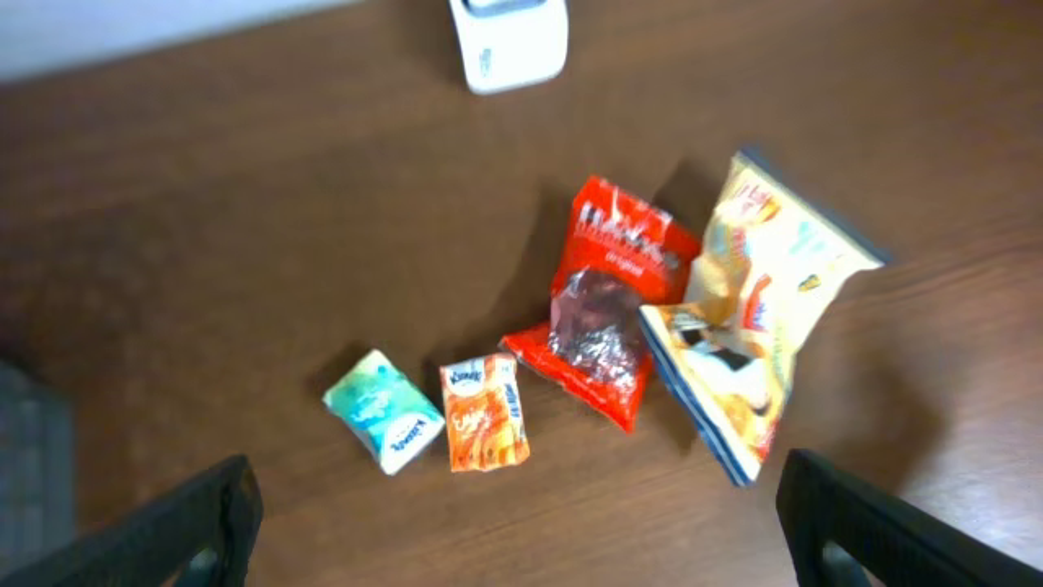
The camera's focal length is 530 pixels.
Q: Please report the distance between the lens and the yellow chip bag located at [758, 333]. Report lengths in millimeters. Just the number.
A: 339
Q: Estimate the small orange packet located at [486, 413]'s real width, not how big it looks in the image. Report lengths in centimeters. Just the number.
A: 5.4
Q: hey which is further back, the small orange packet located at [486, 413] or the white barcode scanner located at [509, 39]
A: white barcode scanner
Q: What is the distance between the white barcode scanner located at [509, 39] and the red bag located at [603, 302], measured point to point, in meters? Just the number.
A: 0.223
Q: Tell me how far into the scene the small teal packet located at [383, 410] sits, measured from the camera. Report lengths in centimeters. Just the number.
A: 36.3
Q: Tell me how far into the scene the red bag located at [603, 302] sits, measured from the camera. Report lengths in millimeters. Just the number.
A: 380
